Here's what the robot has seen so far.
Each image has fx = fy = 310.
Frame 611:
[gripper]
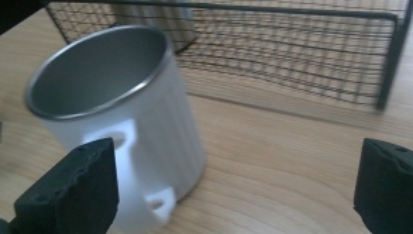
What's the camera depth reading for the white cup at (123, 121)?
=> I'd say 5.9 in.
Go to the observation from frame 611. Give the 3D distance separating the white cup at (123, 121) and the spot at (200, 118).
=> Estimated: 5.2 in.
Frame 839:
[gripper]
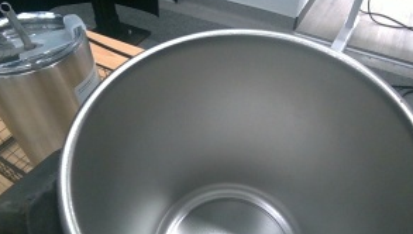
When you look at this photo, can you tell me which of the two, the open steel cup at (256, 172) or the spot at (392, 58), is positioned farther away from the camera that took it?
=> The spot at (392, 58) is deeper.
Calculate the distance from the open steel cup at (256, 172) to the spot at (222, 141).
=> It comes to 0.7 in.
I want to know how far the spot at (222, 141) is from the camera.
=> Estimated at 4.1 in.
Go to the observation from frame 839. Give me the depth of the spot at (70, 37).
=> It's roughly 9.3 in from the lens.
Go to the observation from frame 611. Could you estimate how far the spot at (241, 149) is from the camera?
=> I'd estimate 9.4 in.
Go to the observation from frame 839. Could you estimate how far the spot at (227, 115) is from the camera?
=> Approximately 3.9 in.
